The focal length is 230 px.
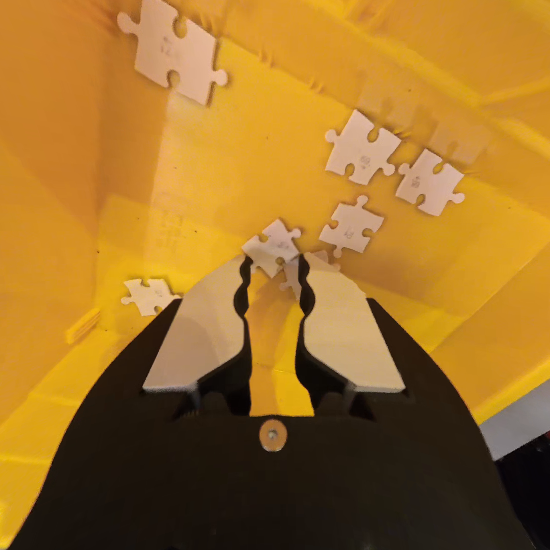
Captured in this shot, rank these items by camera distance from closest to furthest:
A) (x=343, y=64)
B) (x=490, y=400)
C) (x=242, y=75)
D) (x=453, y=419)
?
(x=453, y=419) < (x=343, y=64) < (x=242, y=75) < (x=490, y=400)

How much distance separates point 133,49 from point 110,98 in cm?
2.2

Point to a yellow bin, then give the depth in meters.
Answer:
(208, 178), 0.120 meters

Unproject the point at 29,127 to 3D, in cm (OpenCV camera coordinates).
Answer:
(-8.2, -4.9, 7.7)

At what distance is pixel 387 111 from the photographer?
0.102 metres

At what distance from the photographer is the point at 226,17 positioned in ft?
0.271

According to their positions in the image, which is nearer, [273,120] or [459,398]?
[459,398]

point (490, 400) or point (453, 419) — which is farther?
point (490, 400)

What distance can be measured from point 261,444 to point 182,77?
13.5cm

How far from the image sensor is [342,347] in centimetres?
7.2

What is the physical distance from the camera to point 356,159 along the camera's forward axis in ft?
0.386

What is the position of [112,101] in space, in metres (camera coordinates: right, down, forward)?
(-0.072, -0.077, 0.102)

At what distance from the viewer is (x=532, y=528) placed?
670 millimetres

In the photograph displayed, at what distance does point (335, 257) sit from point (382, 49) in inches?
3.85

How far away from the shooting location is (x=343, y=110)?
108 millimetres

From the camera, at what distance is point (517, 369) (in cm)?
14.6

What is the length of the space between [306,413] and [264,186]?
0.168 meters

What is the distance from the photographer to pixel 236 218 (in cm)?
13.1
